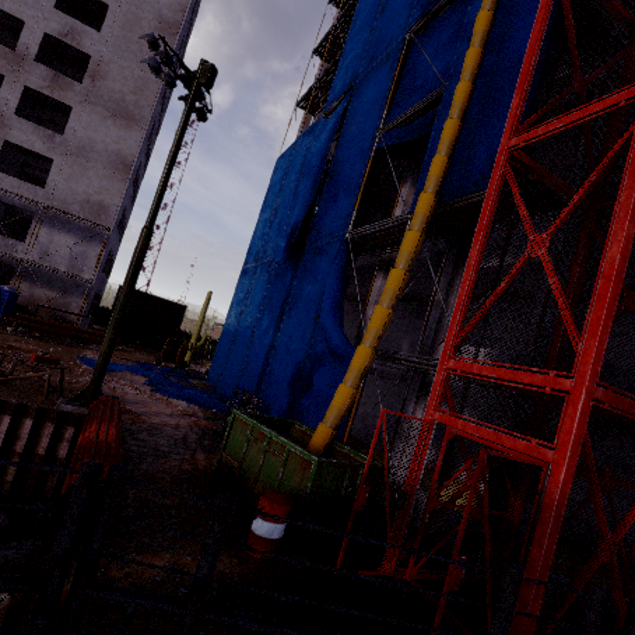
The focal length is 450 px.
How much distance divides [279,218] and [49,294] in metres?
19.0

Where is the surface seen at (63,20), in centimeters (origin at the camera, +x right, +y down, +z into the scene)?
(-1742, -2050, 3398)

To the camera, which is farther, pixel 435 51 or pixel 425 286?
pixel 425 286

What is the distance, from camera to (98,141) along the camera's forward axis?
34814mm

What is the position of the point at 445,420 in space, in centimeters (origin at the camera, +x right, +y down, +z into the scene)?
(207, 166, 694)

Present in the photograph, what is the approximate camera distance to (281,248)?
2173cm

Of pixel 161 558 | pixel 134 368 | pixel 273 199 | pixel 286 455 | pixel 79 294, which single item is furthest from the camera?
pixel 79 294

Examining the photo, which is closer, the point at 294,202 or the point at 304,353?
the point at 304,353

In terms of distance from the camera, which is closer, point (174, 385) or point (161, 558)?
point (161, 558)

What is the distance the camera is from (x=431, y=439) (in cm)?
718

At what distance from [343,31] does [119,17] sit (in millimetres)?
17315

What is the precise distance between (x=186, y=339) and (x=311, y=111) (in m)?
28.8

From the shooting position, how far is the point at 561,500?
487 centimetres

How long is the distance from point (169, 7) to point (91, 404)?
1394 inches

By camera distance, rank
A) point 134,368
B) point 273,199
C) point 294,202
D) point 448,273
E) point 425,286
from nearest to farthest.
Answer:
1. point 448,273
2. point 425,286
3. point 294,202
4. point 134,368
5. point 273,199

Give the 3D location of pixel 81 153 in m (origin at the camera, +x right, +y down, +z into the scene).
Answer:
(-16.70, -11.64, 34.45)

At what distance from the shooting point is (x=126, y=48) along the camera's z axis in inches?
1396

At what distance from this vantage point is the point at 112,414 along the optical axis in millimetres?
11192

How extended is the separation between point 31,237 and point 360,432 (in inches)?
1008

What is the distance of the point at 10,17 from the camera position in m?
34.3

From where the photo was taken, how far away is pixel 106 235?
115ft

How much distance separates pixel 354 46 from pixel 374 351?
19.1 meters

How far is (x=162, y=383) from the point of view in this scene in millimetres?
23238
